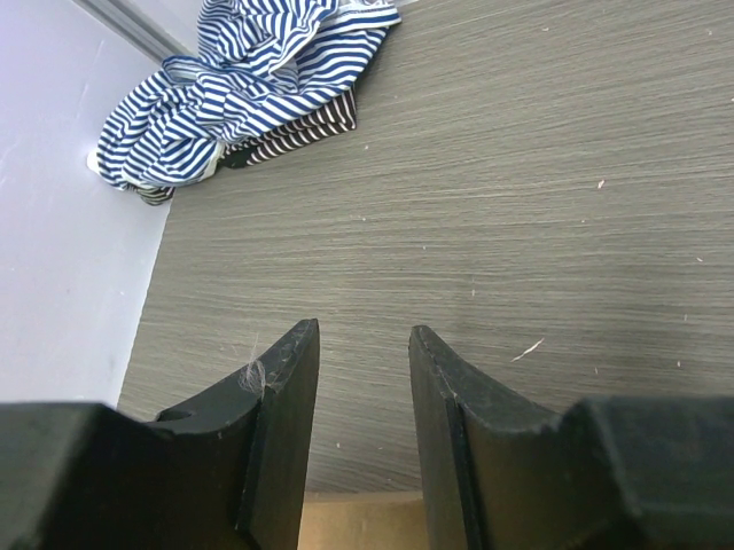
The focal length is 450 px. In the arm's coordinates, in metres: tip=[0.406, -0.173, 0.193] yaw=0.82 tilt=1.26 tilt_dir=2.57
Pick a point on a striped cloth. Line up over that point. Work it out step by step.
Striped cloth: at (276, 60)
Spot straight below the gripper: (487, 381)
Gap right in the picture: about -0.151 m
Gap up in the picture: about 0.280 m
Picture right, in the arm's axes = (cos(yaw), sin(yaw)) = (cos(0.82), sin(0.82)) = (0.682, 0.731)
Picture up, in the arm's axes = (-sin(yaw), cos(yaw)) = (-0.731, 0.682)
Move = gap right * picture right + gap up * picture up = -0.151 * (0.682, 0.731) + 0.280 * (-0.731, 0.682) = (-0.308, 0.081) m
Goal = tip + move = (0.406, -0.173) + (-0.308, 0.081) = (0.098, -0.092) m
Distance to move = sqrt((-0.308)^2 + 0.081^2) = 0.318 m
Lined up already (within 0.02 m)? 0.318 >= 0.02, so no
